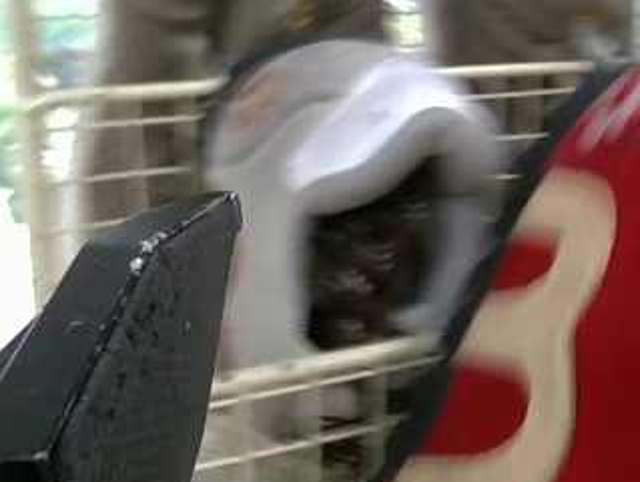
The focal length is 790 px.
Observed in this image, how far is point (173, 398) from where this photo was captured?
0.082 metres

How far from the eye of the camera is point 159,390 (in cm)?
7.9

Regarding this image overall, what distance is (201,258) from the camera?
0.307 ft

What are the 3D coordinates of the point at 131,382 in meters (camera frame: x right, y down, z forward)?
(-0.016, 0.012, 0.072)

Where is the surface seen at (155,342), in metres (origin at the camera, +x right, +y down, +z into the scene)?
(-0.015, 0.009, 0.078)

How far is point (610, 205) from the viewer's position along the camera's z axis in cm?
11.0

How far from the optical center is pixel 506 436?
12.0 centimetres

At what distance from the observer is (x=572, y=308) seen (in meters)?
0.113

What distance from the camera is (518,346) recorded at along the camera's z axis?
12.0 cm

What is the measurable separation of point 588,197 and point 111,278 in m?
0.071

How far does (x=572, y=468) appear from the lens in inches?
4.35

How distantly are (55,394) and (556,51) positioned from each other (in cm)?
17.3

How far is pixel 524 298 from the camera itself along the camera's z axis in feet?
0.394

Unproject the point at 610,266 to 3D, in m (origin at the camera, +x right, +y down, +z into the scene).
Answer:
(0.040, 0.004, 0.106)
